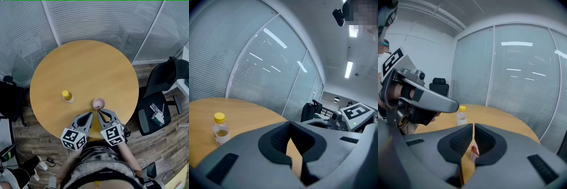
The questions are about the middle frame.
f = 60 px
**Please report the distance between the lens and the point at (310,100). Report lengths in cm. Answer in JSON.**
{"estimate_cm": 222.4}

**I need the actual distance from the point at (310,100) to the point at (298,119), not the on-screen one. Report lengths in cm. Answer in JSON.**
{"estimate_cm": 98.1}

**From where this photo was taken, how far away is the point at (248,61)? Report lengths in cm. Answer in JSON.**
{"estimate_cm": 61.7}

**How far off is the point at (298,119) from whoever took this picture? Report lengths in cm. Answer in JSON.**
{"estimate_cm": 203.9}

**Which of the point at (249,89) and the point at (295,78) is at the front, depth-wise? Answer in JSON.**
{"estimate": "point at (249,89)"}

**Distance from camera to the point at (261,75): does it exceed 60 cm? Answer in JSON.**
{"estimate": true}

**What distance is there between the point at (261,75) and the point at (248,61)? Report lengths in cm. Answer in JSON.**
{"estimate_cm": 26.3}

